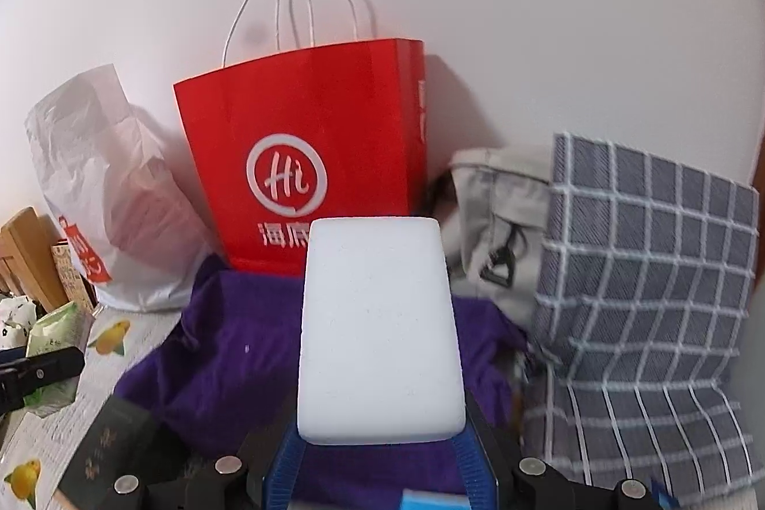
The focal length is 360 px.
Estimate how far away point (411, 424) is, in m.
0.098
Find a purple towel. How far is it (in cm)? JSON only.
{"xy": [221, 374], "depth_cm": 33.4}
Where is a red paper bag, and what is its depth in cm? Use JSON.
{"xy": [301, 135], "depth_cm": 27.9}
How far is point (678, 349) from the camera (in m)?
0.253
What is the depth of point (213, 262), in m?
0.410
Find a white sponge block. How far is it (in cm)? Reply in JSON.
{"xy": [381, 374], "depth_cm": 10.5}
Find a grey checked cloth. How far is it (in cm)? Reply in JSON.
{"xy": [649, 245], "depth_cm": 22.3}
